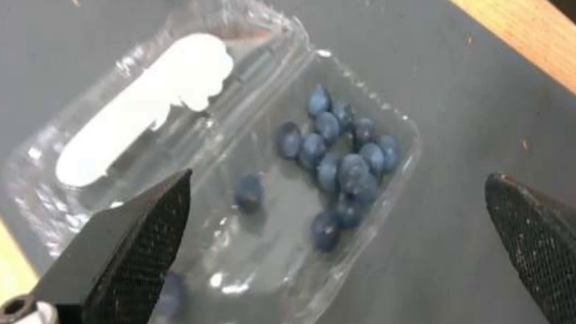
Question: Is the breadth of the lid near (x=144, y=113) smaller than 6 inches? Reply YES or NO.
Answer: YES

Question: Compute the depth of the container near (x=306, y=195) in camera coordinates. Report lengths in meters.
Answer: roughly 0.255 meters

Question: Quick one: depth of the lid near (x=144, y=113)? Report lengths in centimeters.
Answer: roughly 23.1 centimeters

